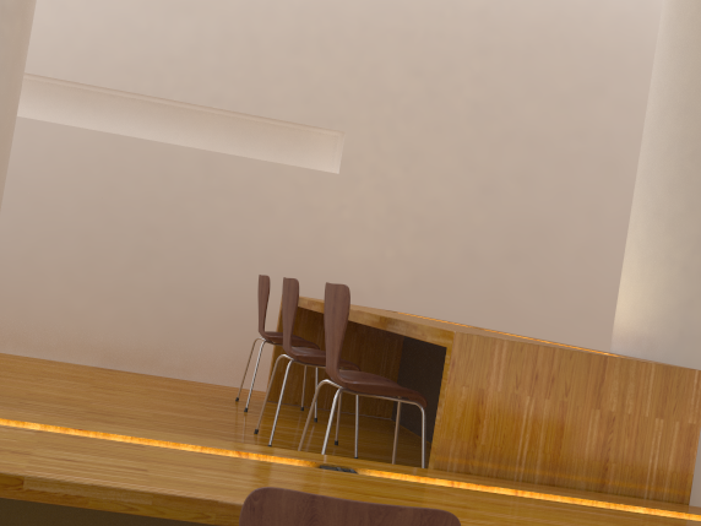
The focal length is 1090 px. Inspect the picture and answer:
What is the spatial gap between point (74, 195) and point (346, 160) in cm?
166

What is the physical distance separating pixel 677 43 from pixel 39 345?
4064mm

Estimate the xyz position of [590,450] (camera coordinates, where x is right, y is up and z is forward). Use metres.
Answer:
(0.67, -0.52, 3.09)

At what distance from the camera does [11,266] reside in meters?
6.25

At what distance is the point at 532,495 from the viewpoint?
2878 millimetres

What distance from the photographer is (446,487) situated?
271 cm

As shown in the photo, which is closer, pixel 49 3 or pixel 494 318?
pixel 49 3

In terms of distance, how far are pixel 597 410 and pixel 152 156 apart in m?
3.96

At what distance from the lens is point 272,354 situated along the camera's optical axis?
6.09 meters

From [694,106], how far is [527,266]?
3285 millimetres

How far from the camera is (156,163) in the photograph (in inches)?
253

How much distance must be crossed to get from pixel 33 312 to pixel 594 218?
11.6 ft

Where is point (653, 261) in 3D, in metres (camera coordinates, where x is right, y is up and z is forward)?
(1.01, 0.00, 3.70)

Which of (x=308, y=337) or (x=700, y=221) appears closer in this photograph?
(x=700, y=221)

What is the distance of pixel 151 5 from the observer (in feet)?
21.0

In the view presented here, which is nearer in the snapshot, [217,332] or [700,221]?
[700,221]

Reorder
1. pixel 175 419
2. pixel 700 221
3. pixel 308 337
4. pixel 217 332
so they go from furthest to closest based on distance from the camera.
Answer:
pixel 217 332, pixel 308 337, pixel 175 419, pixel 700 221

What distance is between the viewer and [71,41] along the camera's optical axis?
20.7ft

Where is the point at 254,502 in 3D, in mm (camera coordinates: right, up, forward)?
(-162, -402, 1825)

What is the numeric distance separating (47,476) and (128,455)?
0.37 meters

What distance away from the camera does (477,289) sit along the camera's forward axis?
6851 mm

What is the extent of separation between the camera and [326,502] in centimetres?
184

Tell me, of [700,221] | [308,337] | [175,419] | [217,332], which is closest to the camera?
[700,221]
